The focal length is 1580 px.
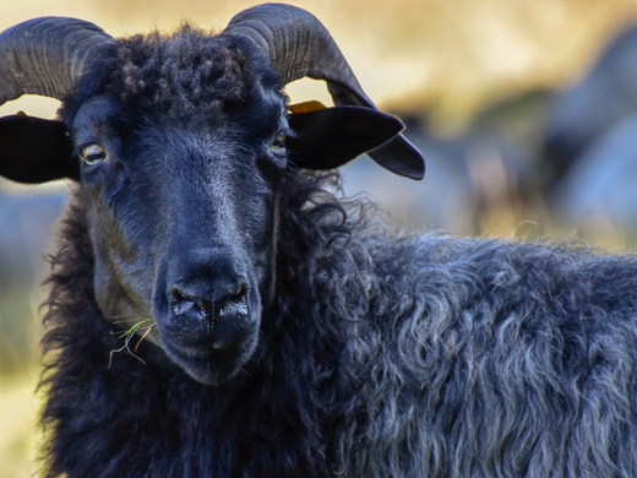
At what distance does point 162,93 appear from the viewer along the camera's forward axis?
6.42m

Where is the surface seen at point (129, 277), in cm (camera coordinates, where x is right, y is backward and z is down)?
(-79, -659, 16)

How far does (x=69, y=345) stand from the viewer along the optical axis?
24.4ft

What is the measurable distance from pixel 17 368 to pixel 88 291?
845 cm

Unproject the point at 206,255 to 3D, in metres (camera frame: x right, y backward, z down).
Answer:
(-0.41, -5.74, 0.06)

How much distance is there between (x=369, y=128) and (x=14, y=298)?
13864 mm

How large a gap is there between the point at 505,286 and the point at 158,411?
170 centimetres

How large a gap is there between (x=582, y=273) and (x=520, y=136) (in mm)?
25666

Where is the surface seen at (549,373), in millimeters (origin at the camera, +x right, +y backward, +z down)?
(975, -6687, 567)

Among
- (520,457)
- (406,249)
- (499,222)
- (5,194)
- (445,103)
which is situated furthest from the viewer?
(445,103)

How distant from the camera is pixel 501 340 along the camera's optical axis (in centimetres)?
695

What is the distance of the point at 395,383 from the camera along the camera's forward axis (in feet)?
22.7

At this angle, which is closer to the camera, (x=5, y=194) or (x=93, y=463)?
(x=93, y=463)

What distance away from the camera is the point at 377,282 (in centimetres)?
752

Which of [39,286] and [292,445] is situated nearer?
[292,445]

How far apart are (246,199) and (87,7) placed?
40.8 m

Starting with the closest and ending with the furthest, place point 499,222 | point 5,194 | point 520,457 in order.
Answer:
point 520,457 → point 499,222 → point 5,194

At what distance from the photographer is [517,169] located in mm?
28264

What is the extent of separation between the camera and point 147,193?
21.0ft

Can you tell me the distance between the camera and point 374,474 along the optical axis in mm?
6713

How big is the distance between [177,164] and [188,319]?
2.81 feet

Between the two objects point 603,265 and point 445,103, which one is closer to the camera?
point 603,265

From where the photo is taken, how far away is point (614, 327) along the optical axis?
676cm
